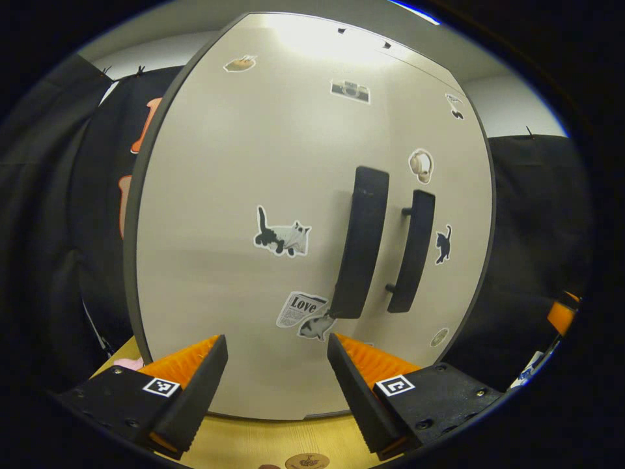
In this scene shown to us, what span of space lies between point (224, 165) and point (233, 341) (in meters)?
0.206

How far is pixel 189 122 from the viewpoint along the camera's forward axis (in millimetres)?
152

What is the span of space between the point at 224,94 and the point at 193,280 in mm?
220

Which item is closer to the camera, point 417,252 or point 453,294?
point 417,252

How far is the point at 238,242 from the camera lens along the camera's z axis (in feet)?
0.579

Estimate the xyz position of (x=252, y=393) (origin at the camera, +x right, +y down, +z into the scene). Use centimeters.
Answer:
(-7.3, 26.0, 20.5)

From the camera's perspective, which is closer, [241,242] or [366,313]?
[241,242]

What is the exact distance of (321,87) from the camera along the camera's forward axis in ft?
0.594

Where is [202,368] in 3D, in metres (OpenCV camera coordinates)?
(-0.058, 0.087, 0.082)

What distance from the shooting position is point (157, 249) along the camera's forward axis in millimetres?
157

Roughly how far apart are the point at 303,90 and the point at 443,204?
0.229 meters

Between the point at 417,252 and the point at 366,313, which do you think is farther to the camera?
the point at 366,313

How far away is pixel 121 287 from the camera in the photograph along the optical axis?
55.3 centimetres

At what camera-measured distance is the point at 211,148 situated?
0.161 metres

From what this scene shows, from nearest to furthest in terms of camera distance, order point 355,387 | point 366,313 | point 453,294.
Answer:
point 355,387, point 366,313, point 453,294

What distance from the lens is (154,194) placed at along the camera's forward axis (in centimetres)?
15.1

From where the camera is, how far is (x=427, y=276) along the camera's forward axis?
240 millimetres

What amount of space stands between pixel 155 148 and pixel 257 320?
0.227 m

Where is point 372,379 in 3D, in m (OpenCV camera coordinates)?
(0.036, 0.085, 0.082)

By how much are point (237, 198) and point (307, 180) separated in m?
0.066

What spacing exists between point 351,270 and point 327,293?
0.057m

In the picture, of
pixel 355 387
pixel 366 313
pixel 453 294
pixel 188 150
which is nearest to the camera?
pixel 355 387

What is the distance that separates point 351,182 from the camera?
0.645 feet
